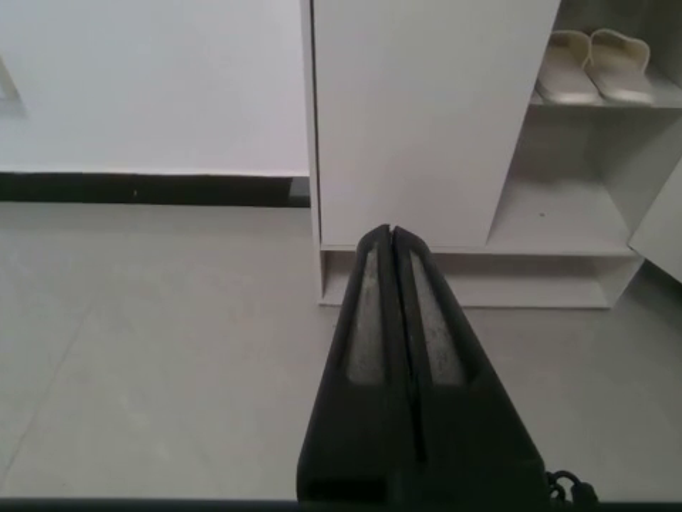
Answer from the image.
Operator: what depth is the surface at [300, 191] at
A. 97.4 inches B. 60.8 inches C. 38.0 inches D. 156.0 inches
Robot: C
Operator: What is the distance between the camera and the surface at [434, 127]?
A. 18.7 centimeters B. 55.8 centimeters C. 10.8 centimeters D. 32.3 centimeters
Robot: B
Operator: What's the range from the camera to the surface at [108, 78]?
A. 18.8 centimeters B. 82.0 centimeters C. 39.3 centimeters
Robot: B
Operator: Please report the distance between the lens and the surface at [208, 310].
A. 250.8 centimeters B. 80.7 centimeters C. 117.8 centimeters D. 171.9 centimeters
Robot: B
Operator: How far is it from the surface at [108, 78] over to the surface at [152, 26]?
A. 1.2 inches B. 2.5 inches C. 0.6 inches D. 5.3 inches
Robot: D
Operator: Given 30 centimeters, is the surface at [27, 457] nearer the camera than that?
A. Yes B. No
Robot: B
